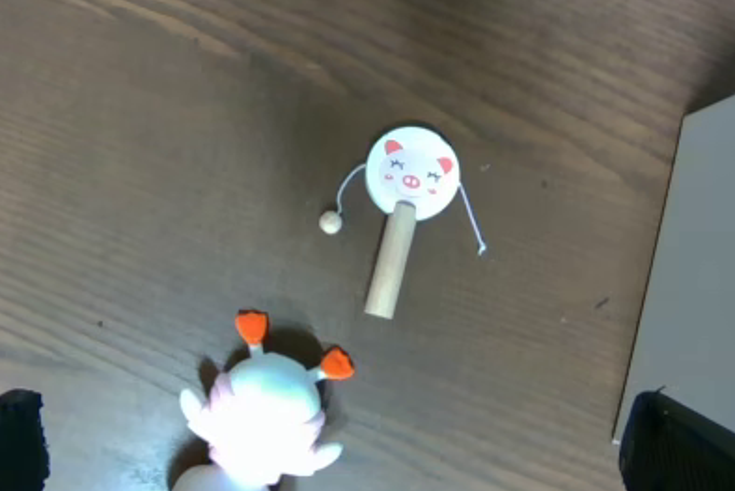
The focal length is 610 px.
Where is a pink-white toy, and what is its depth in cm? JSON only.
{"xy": [260, 417], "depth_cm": 26.8}
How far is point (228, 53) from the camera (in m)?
0.34
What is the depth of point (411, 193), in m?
0.32
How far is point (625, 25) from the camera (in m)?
0.35
